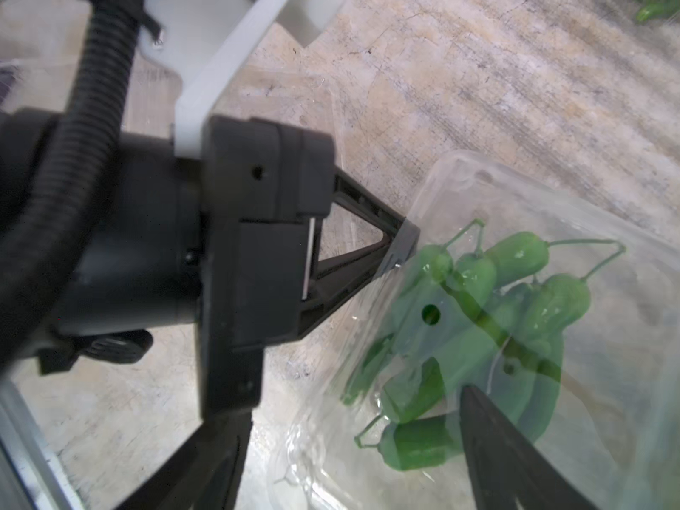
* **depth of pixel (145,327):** 8.4 centimeters
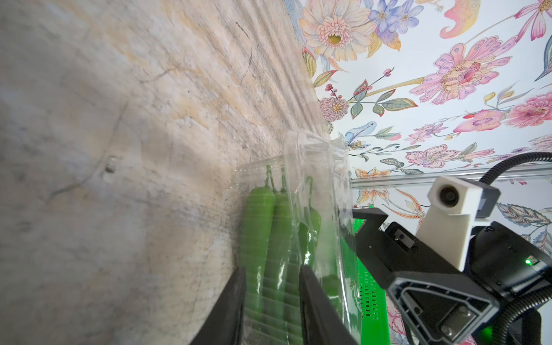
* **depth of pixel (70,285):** 6.4 centimeters
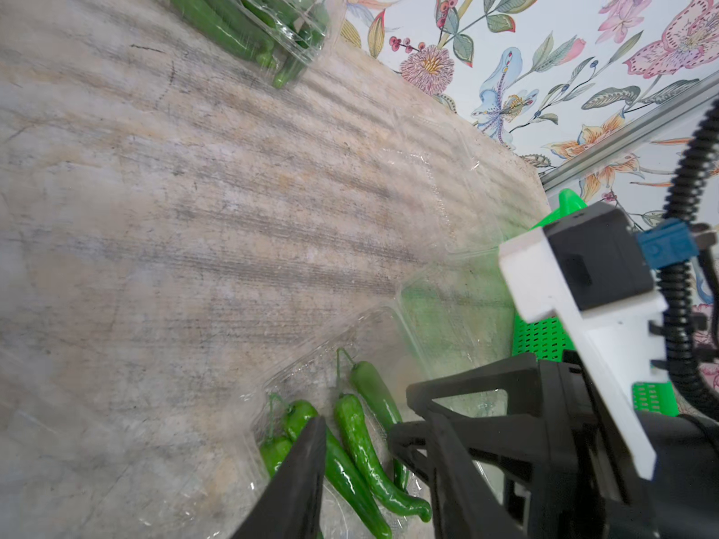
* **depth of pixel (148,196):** 21.1 centimeters
